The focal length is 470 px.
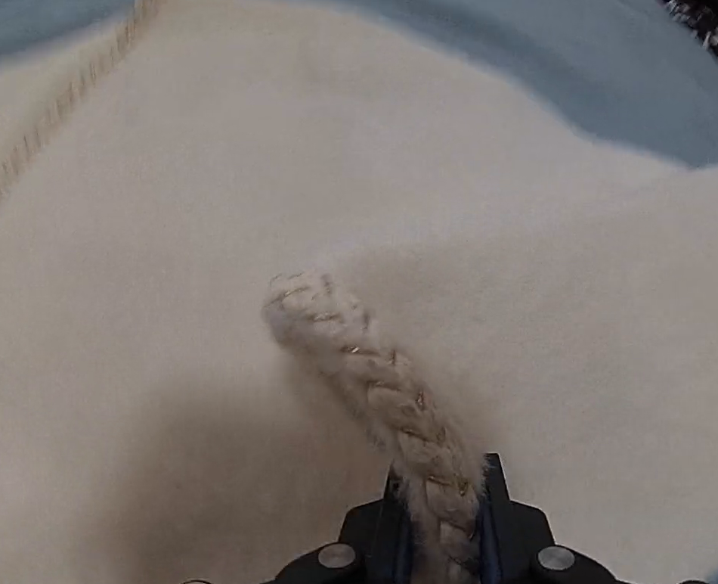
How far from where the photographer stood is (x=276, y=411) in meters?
0.125

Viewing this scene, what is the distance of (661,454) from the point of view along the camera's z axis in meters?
0.132

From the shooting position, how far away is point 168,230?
150 mm

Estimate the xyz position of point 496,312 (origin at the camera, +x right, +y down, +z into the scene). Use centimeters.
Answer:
(4.4, 0.6, 14.7)

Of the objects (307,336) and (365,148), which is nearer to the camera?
(307,336)

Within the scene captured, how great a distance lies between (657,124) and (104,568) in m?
0.347

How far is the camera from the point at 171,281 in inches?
5.53

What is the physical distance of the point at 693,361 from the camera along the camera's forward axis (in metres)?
0.149

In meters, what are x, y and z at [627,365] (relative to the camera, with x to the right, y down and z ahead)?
(0.093, 0.024, 0.143)

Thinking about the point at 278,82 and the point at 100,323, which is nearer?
the point at 100,323

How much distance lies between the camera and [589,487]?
12.4 centimetres

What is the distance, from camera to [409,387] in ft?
0.352

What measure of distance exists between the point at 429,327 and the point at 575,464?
63mm

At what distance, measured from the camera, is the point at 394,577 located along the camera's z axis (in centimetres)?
7.0

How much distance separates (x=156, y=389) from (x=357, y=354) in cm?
6.0

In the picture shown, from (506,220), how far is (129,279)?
0.132 meters

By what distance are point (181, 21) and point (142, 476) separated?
0.216 m

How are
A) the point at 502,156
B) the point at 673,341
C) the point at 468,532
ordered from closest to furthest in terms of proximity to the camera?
the point at 468,532
the point at 673,341
the point at 502,156

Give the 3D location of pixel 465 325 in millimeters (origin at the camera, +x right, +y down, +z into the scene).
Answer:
(33, 10, 143)

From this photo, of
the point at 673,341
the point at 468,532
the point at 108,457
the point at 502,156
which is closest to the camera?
the point at 468,532

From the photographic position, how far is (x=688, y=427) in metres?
0.137

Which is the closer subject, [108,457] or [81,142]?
[108,457]

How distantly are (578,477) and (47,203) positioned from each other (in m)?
0.211
